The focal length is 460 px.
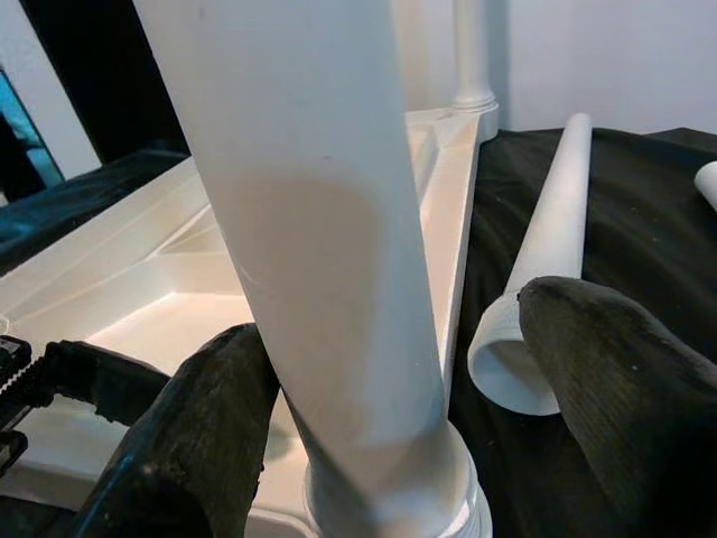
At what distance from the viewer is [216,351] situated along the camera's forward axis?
79mm

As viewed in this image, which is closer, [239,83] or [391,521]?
[239,83]

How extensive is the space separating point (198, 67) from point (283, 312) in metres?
0.04

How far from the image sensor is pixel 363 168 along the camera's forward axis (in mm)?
62

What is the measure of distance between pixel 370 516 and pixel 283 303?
0.05m

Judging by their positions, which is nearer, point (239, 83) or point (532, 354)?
point (239, 83)

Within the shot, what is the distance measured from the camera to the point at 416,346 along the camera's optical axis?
0.258 feet

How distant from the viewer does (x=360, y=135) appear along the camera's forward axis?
0.06m

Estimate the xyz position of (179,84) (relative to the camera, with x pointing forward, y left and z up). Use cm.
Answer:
(6.1, 2.4, 2.4)

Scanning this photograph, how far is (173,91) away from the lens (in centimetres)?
6.3

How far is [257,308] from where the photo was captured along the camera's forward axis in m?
0.08

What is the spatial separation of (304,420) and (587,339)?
0.173 ft

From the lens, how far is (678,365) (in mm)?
62

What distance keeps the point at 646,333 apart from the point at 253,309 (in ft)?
0.20

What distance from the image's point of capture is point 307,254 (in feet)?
0.22

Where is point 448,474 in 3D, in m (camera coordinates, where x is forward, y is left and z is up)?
(0.096, -0.019, -0.045)

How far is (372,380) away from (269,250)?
0.03 metres

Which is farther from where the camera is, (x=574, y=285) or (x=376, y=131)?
(x=574, y=285)

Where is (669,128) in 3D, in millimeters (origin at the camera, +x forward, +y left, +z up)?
(493, -339, 146)

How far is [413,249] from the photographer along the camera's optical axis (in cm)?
7.4
